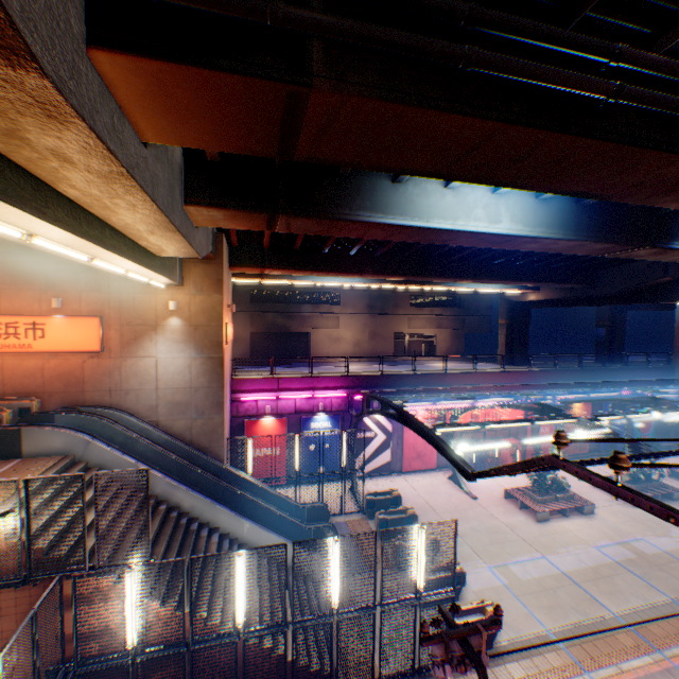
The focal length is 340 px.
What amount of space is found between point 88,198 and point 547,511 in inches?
935

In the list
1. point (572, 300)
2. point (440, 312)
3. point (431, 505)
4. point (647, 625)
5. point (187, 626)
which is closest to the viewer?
point (187, 626)

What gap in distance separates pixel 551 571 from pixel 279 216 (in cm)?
1836

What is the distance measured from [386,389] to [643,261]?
1965 centimetres

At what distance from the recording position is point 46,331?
1473 centimetres

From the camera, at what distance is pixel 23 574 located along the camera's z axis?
772 centimetres

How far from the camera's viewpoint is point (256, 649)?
9156mm

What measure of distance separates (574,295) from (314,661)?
3028 cm

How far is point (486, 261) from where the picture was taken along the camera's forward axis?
78.9ft

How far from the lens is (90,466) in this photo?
11.7 metres

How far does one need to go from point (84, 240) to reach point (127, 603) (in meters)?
8.49

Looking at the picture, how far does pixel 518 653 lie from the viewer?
11250mm

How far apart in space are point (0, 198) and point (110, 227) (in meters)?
3.61

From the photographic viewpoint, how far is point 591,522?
1864 centimetres

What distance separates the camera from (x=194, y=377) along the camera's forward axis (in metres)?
16.5

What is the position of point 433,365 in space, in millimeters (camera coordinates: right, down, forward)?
(9974, 2761, 36062)

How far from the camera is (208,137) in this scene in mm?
5562

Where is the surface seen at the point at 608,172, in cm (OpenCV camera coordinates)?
(526, -327, 664)

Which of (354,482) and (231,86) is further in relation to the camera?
(354,482)

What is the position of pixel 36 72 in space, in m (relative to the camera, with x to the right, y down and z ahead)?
(-2.66, -2.34, 2.98)

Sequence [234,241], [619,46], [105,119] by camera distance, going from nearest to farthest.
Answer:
[105,119], [619,46], [234,241]

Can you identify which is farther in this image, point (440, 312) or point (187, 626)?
point (440, 312)

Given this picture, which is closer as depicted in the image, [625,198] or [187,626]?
[625,198]
